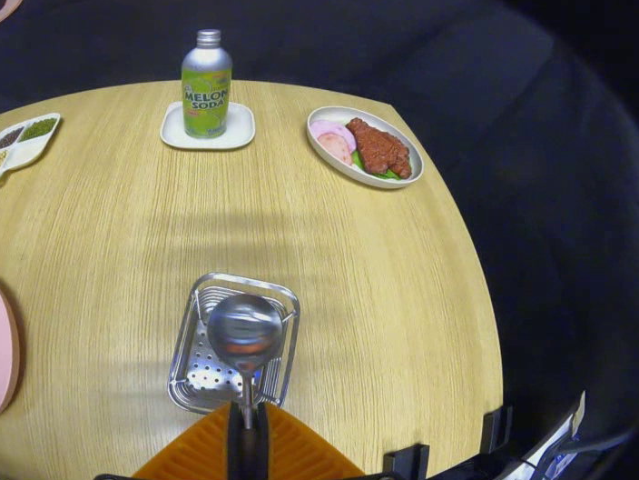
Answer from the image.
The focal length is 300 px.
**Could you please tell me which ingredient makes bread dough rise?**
Yeast

**Would you say the soda bottle near (206, 85) or the small white square coaster near (236, 132) is farther from the camera?**
the small white square coaster

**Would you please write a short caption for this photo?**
Robot's-eye view of a tabletop food setup

**The white divided dish near (16, 147) is how far from the camera?**
27.3 centimeters

**Need depth of the point near (114, 221) from the camera.**
28.7 centimeters

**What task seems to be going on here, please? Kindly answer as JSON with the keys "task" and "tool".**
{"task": "holding a utensil over a metal tray, perhaps to pick up or put down something", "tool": "metal spoon or ladle"}

**In this picture, how far from the camera is the point at (372, 144)?**
45.2 centimeters

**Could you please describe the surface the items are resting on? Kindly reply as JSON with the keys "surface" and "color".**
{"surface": "wood-grain tabletop", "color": "light tan"}

